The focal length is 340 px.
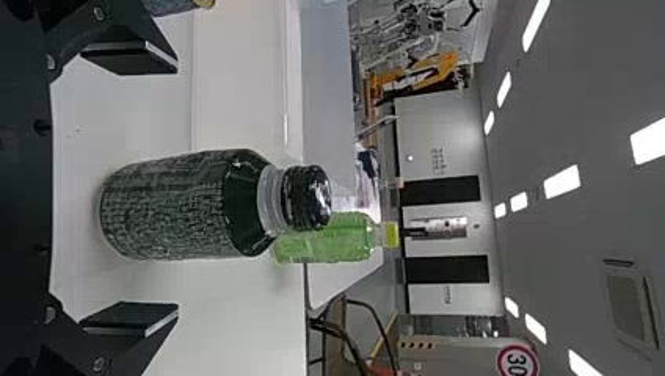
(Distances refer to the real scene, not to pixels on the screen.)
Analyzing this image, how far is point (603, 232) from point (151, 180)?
13.640 ft

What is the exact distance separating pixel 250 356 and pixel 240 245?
8.49 inches

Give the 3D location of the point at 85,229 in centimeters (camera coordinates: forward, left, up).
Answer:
(19.0, 14.2, -2.4)

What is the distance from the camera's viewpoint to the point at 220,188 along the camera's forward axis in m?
0.178

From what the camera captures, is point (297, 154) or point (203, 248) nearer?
point (203, 248)

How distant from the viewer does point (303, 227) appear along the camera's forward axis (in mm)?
190

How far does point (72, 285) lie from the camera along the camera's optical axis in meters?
0.181

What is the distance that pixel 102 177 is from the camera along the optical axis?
0.668ft

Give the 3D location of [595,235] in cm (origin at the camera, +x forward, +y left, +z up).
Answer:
(345.5, -264.3, -50.4)

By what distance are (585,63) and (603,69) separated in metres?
0.327

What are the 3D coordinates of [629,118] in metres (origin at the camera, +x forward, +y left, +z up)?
(2.858, -2.478, 0.581)

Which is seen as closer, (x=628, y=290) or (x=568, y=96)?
(x=628, y=290)

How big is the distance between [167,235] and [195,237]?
0.017m

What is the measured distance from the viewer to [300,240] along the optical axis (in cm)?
40.0

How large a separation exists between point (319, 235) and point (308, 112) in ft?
0.753

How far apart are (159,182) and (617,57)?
13.022 feet

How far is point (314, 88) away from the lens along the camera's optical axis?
544 mm

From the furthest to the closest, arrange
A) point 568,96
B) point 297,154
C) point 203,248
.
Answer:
point 568,96, point 297,154, point 203,248

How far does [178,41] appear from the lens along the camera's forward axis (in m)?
0.279

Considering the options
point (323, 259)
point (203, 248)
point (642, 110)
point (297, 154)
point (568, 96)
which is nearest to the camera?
point (203, 248)

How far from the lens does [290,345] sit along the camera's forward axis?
0.443m

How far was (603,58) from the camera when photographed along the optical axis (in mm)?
3167

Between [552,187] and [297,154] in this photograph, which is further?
[552,187]
